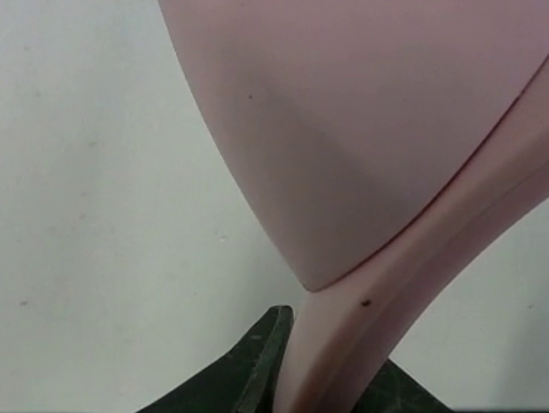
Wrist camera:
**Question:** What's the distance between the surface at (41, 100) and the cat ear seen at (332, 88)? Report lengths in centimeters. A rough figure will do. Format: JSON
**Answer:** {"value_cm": 31}

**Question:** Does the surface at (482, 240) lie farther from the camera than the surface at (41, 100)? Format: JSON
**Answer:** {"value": false}

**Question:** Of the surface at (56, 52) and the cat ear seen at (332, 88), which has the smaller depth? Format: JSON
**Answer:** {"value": "cat ear seen at (332, 88)"}

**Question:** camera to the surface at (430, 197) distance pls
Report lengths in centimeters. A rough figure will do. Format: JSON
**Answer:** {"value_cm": 7}

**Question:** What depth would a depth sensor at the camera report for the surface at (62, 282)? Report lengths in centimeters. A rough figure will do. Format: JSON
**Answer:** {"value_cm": 36}

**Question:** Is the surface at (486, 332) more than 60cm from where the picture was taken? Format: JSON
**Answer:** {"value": false}

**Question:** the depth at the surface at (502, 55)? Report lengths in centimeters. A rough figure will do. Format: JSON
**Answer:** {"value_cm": 7}

